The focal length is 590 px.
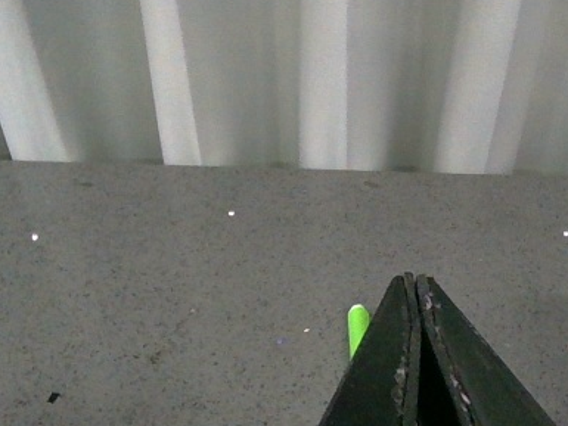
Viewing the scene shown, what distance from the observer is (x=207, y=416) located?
0.382m

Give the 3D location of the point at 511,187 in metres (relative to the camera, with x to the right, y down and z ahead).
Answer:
(0.237, -0.026, 0.593)

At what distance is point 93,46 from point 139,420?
1.272 feet

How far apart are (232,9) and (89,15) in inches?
5.76

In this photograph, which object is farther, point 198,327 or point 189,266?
point 189,266

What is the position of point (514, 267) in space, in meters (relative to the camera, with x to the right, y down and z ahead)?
(0.197, 0.047, 0.490)

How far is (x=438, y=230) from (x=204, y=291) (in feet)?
0.713

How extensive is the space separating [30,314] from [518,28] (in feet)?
1.533

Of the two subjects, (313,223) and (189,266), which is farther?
(313,223)

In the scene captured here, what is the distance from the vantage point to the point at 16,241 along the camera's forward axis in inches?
20.95

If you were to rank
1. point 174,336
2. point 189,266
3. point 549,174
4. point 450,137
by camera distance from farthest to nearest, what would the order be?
point 549,174 > point 450,137 > point 189,266 > point 174,336

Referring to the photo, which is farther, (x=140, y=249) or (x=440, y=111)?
(x=440, y=111)

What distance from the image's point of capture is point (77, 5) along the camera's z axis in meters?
0.578

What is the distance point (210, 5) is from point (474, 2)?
0.239 meters

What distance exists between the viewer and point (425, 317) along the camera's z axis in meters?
0.085

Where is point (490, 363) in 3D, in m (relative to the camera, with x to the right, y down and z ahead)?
(0.027, 0.020, 0.075)

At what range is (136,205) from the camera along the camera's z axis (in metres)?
0.573

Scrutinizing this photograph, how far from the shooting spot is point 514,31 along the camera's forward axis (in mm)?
504

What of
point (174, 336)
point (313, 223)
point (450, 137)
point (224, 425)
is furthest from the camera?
point (450, 137)

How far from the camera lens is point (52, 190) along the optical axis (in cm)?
59.6

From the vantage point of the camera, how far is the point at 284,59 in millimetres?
601

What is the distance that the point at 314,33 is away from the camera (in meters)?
0.538
